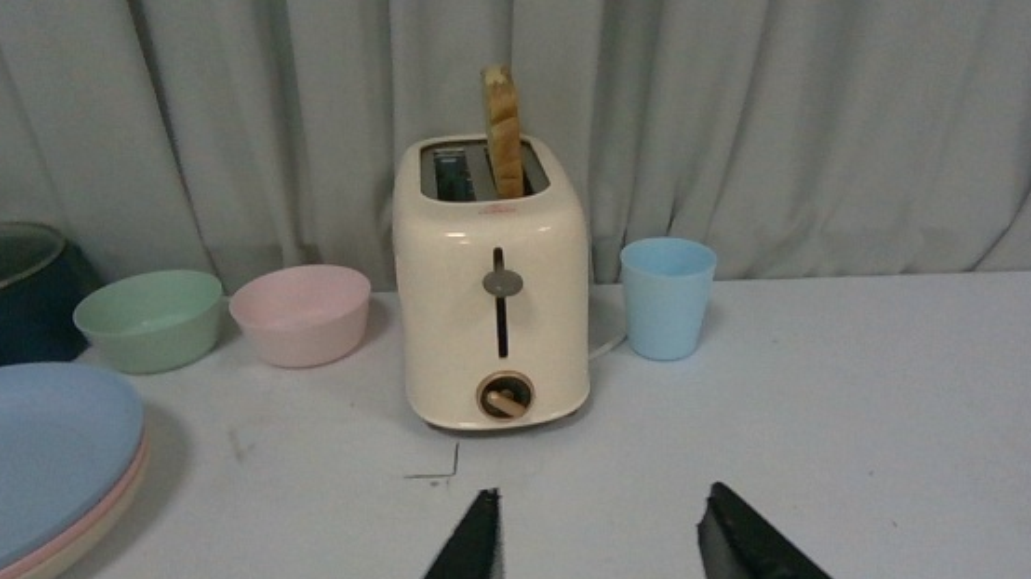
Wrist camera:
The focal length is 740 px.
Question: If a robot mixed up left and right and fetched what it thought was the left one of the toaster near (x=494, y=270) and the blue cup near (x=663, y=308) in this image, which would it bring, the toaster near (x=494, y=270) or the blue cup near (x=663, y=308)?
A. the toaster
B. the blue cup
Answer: B. the blue cup

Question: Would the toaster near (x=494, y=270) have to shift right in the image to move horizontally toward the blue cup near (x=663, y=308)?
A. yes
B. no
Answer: A. yes

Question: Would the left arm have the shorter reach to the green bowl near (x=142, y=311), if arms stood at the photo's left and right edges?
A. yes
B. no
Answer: A. yes

